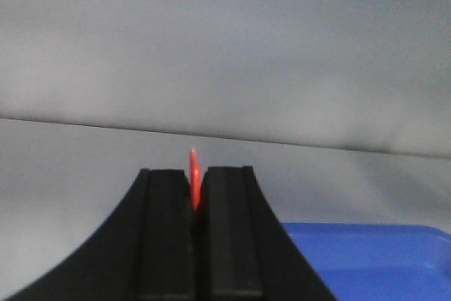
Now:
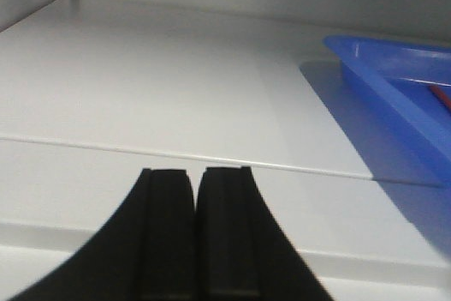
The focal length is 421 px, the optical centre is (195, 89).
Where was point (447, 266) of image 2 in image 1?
out of view
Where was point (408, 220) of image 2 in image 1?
out of view
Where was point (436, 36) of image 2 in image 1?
[259, 135]
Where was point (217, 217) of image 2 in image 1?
on the gripper
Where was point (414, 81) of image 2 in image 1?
hidden
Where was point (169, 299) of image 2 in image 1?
on the gripper
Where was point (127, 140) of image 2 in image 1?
out of view
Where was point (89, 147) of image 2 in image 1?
out of view
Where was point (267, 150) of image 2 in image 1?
out of view
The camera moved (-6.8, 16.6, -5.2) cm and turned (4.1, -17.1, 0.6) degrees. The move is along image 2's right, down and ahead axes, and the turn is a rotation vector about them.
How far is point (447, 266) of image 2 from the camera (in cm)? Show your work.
In image 1: out of view, so can't triangulate
Depth ≈ 15.8 cm
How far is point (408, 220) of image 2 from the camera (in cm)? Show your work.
In image 1: out of view, so can't triangulate
Depth ≈ 18.3 cm
